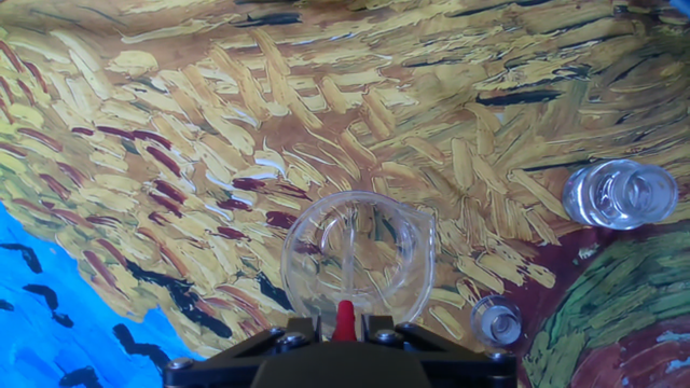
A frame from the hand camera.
The depth of the spot at pixel (513, 168) is 37.5 cm.
In camera coordinates, the spot at pixel (147, 262) has a depth of 37.8 cm.
The spot at pixel (332, 115) and the spot at pixel (520, 299) sit about 20.1 cm from each other.
From where the picture was taken, the spot at pixel (520, 299) is about 37.2 cm away.
